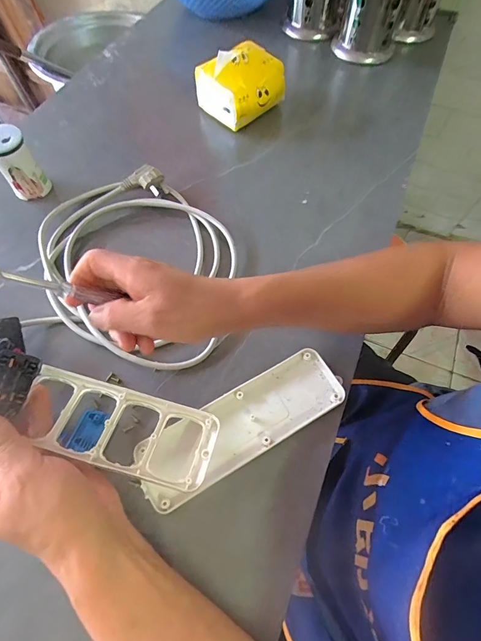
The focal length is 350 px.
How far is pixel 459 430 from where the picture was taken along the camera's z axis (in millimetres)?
302

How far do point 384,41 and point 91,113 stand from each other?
0.537 meters

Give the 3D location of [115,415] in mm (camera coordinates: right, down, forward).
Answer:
(-111, 85, 321)

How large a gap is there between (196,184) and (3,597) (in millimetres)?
477

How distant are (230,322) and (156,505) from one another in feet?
0.574

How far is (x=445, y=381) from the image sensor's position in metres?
1.136

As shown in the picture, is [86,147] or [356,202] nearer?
[356,202]

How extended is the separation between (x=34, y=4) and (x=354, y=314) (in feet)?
3.891

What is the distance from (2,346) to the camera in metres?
0.354

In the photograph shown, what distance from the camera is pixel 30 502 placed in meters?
0.240

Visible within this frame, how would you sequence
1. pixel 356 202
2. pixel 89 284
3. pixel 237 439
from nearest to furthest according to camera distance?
pixel 89 284, pixel 237 439, pixel 356 202

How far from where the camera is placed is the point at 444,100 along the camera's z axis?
79.7 centimetres

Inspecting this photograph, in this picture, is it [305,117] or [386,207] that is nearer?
[386,207]

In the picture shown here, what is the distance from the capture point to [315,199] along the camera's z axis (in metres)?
0.479

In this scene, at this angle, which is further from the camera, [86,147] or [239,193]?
[86,147]

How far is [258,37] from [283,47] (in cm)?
5.8

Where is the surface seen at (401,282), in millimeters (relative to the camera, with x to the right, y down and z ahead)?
(145, -34, 309)

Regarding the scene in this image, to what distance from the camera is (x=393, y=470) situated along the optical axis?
34.1cm

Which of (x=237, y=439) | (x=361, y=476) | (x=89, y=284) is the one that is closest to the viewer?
(x=89, y=284)

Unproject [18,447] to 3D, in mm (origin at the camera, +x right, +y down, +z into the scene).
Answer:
(-159, 91, 260)

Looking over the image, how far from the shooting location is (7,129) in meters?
0.432

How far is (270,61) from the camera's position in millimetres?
506

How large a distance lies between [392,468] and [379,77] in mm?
665
